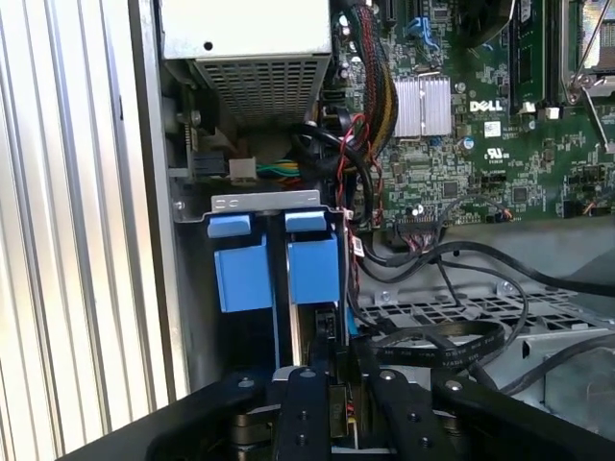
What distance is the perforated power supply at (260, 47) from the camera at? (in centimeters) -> 14 cm
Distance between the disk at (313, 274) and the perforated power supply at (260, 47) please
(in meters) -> 0.09 m
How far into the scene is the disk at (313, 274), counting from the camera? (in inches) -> 6 in
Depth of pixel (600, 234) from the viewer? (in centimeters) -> 32 cm
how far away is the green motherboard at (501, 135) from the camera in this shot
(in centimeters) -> 30 cm
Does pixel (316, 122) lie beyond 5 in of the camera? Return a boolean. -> true
